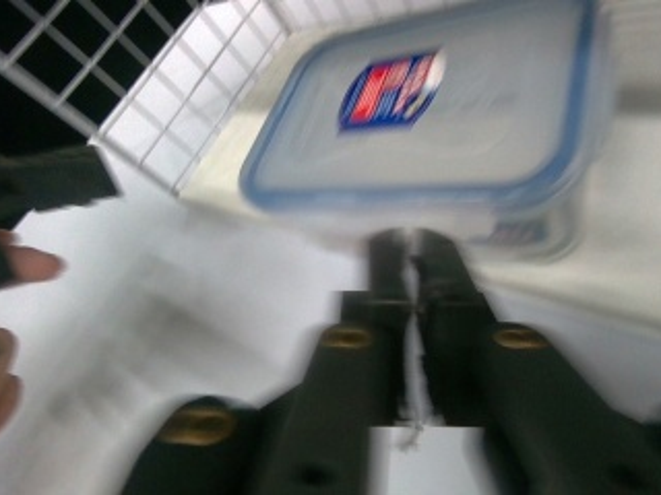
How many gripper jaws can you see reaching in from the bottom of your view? I can see two gripper jaws.
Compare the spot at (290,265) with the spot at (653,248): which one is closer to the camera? The spot at (653,248) is closer to the camera.
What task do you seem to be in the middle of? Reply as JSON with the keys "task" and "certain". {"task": "reaching towards a clear plastic food container, perhaps to grasp it", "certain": false}
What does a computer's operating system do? It manages the computer's hardware and lets other programs run on it.
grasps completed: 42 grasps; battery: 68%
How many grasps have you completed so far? 42 grasps
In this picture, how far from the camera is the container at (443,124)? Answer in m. It's roughly 0.140 metres from the lens.
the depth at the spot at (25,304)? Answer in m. 0.358 metres from the camera.
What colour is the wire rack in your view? White
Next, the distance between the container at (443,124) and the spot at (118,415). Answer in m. Best guess: 0.219 metres.
